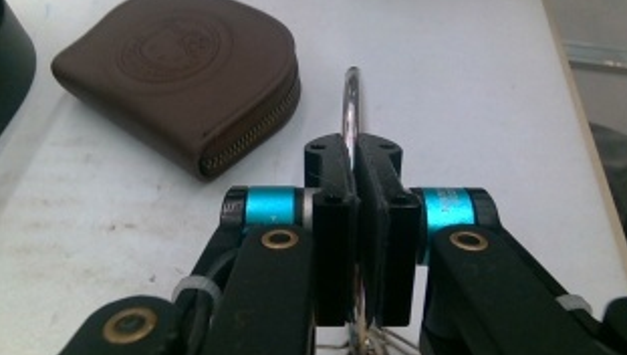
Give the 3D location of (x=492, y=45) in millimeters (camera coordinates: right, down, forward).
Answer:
(100, -74, 242)

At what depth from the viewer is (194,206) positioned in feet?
0.618

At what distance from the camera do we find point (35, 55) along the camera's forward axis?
24.4cm

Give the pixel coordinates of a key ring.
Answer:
(349, 111)

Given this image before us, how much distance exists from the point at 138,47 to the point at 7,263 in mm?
109

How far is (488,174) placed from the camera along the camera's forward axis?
195 millimetres

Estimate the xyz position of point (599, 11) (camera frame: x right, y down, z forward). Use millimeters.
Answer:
(850, -494, 1283)

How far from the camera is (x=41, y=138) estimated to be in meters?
0.211

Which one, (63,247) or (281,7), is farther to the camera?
(281,7)

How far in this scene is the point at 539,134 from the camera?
207mm

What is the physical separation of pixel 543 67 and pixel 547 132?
4.6 centimetres

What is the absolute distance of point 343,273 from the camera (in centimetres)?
8.7

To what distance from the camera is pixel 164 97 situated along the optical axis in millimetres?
187

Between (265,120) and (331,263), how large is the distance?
0.393 ft

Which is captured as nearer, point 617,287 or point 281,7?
point 617,287

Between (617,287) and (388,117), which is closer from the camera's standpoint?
(617,287)

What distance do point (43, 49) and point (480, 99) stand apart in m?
0.244

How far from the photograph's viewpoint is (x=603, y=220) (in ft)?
0.594
